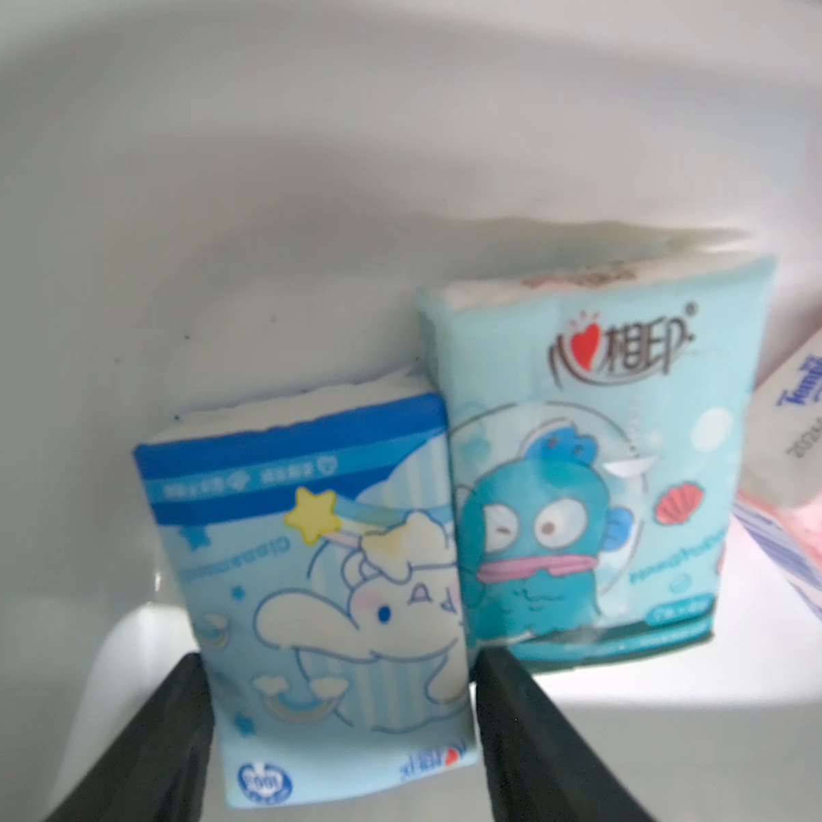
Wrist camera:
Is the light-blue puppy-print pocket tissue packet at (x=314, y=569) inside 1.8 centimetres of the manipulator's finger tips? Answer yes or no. No.
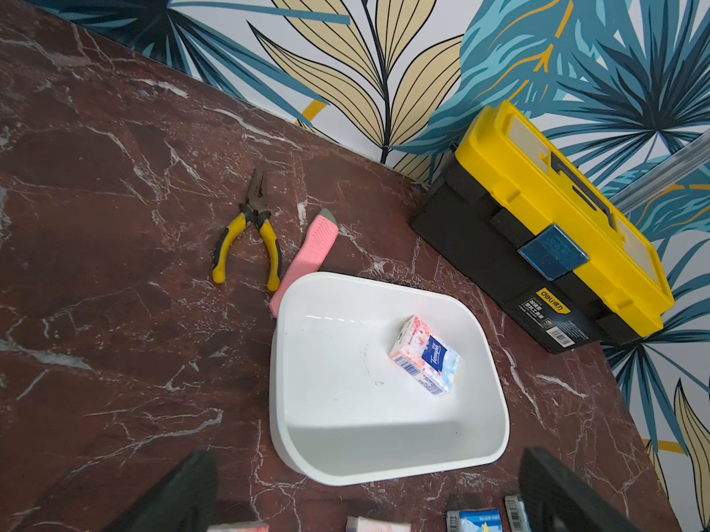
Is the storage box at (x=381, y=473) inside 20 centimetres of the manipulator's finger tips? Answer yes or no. Yes.
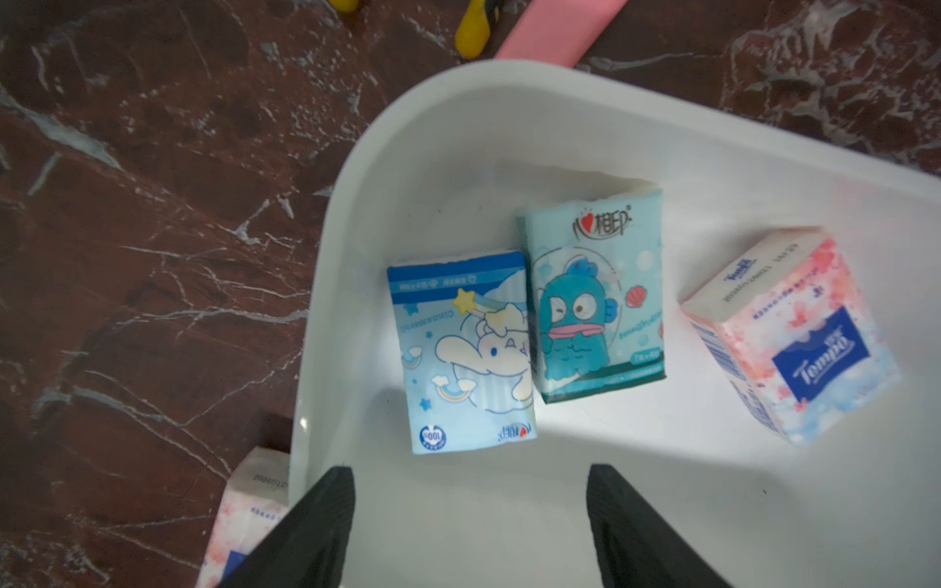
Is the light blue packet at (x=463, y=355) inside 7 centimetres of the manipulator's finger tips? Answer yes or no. Yes.
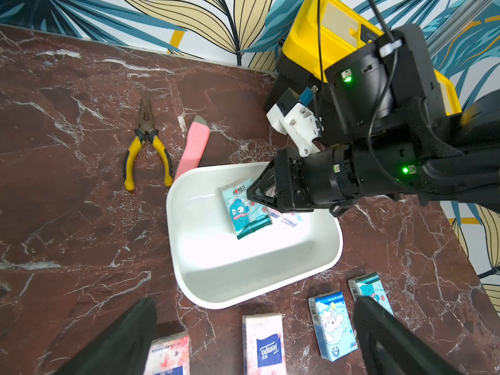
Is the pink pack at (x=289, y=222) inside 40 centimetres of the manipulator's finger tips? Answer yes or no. Yes.
